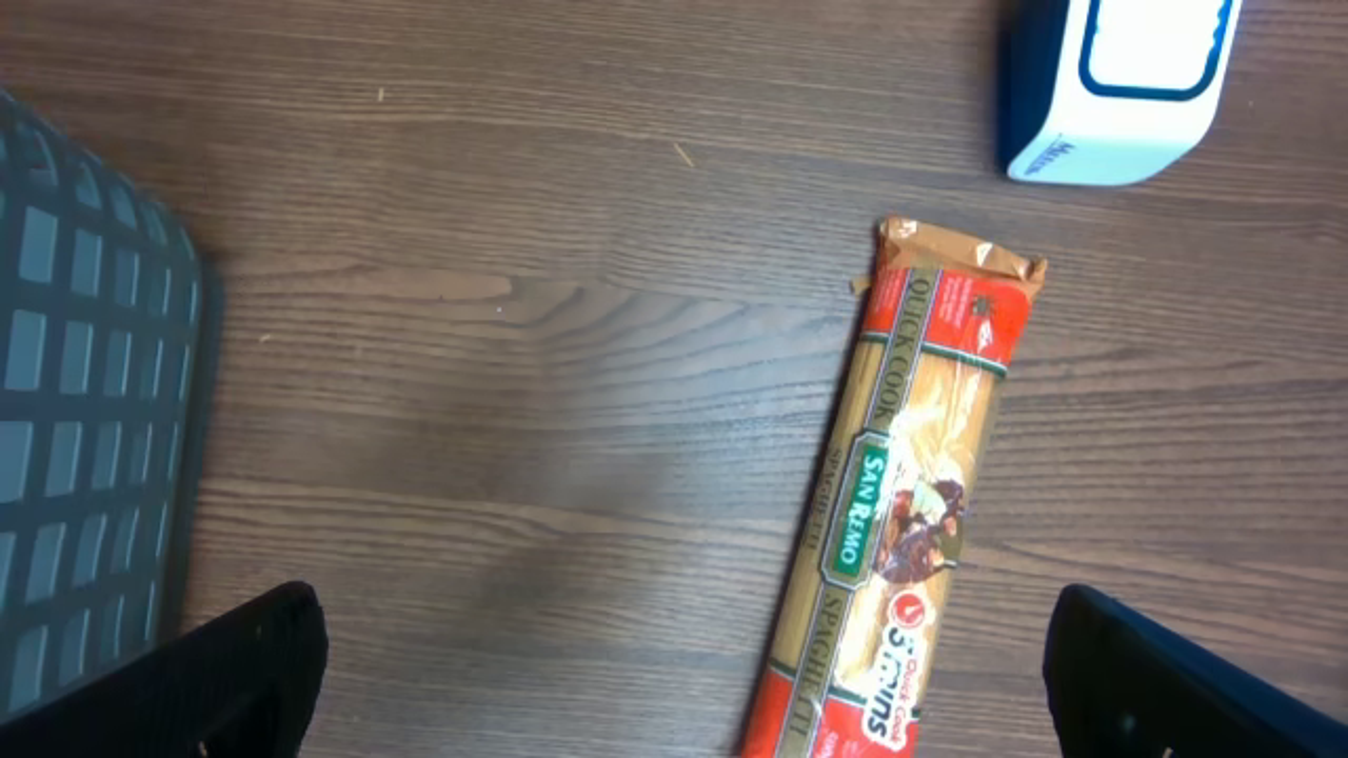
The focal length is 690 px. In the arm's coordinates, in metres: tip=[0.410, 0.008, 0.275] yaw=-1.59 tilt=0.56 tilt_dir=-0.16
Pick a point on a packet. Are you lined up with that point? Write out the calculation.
Packet: at (957, 287)
Where the gripper would land: (629, 494)
Offset right in the image ≈ 0.169 m
Offset up in the image ≈ 0.110 m
Image right, in the arm's axes = (cos(yaw), sin(yaw)) = (cos(-1.59), sin(-1.59)) = (-0.019, -1.000)
Image up, in the arm's axes = (-sin(yaw), cos(yaw)) = (1.000, -0.019)
Move = offset right × image right + offset up × image up = 0.169 × (-0.019, -1.000) + 0.110 × (1.000, -0.019) = (0.107, -0.171) m
New position = tip + move = (0.410, 0.008) + (0.107, -0.171) = (0.517, -0.163) m
Distance to move = √(0.107² + (-0.171)²) = 0.202 m
Lined up (within 0.02 m)? 0.202 ≥ 0.02, so no
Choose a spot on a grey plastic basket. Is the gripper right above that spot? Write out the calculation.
Grey plastic basket: at (110, 293)
Where the gripper would land: (629, 494)
Offset right in the image ≈ -0.213 m
Offset up in the image ≈ 0.086 m
Image right, in the arm's axes = (cos(yaw), sin(yaw)) = (cos(-1.59), sin(-1.59)) = (-0.019, -1.000)
Image up, in the arm's axes = (-sin(yaw), cos(yaw)) = (1.000, -0.019)
Move = offset right × image right + offset up × image up = -0.213 × (-0.019, -1.000) + 0.086 × (1.000, -0.019) = (0.090, 0.211) m
New position = tip + move = (0.410, 0.008) + (0.090, 0.211) = (0.500, 0.219) m
Distance to move = √(0.090² + 0.211²) = 0.229 m
Lined up (within 0.02 m)? 0.229 ≥ 0.02, so no
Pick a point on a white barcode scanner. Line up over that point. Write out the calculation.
White barcode scanner: at (1111, 62)
Where the gripper would land: (629, 494)
Offset right in the image ≈ 0.240 m
Offset up in the image ≈ 0.223 m
Image right, in the arm's axes = (cos(yaw), sin(yaw)) = (cos(-1.59), sin(-1.59)) = (-0.019, -1.000)
Image up, in the arm's axes = (-sin(yaw), cos(yaw)) = (1.000, -0.019)
Move = offset right × image right + offset up × image up = 0.240 × (-0.019, -1.000) + 0.223 × (1.000, -0.019) = (0.218, -0.244) m
New position = tip + move = (0.410, 0.008) + (0.218, -0.244) = (0.628, -0.236) m
Distance to move = √(0.218² + (-0.244)²) = 0.327 m
Lined up to begin with (within 0.02 m)? 0.327 ≥ 0.02, so no
